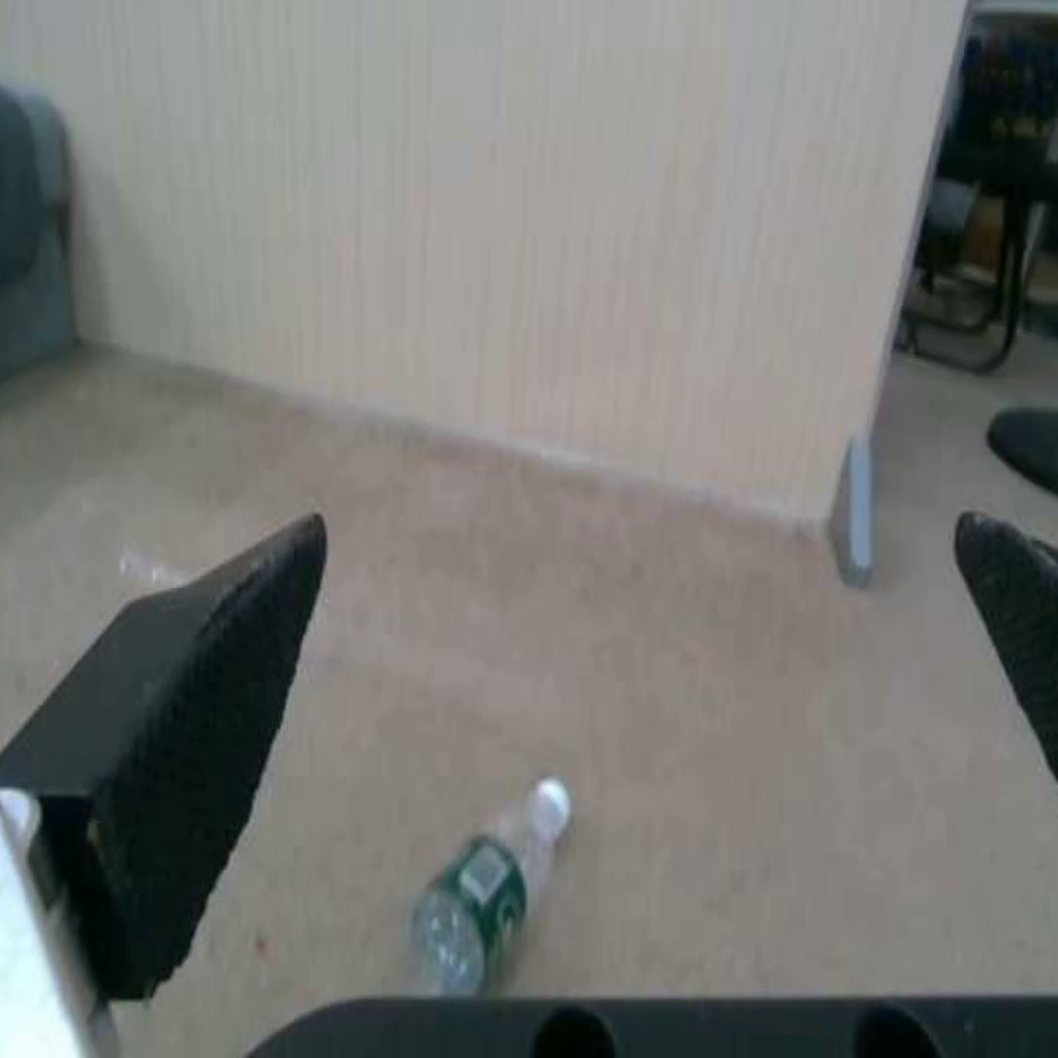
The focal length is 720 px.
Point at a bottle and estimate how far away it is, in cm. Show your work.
Position in the image: (470, 913)
Endpoints: (452, 861), (532, 908)
Span in pixels = sqrt((532 - 452)^2 + (908 - 861)^2) = 93 px
True span ≈ 6.0 cm
Distance = focal length * true span / span in pixels = 720 * 6.0 / 93 = 46.5 cm
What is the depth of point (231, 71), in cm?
100.1
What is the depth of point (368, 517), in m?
0.911
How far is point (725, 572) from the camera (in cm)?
93.1
